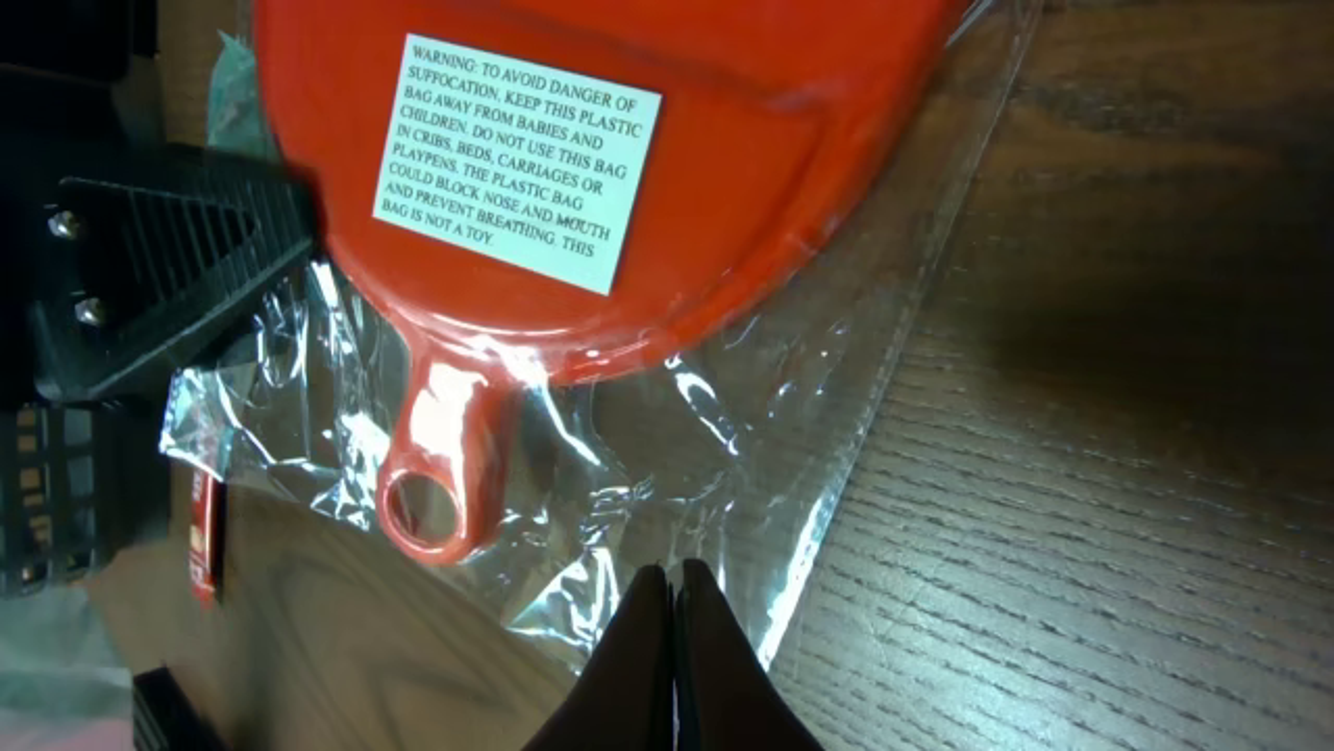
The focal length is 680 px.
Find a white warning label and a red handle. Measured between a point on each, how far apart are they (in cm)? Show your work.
White warning label: at (515, 147), depth ~ 13.5 cm
Red handle: at (455, 418), depth ~ 16.2 cm
Offset in the image plane ~ 5.9 cm
Depth offset = 16.2 - 13.5 = 2.7 cm
Total distance = sqrt(offset in the image plane**2 + depth offset**2) = sqrt(5.9**2 + 2.7**2) = 6.5 cm
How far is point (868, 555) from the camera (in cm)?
14.7
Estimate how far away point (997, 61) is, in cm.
12.4
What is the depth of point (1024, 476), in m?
0.125
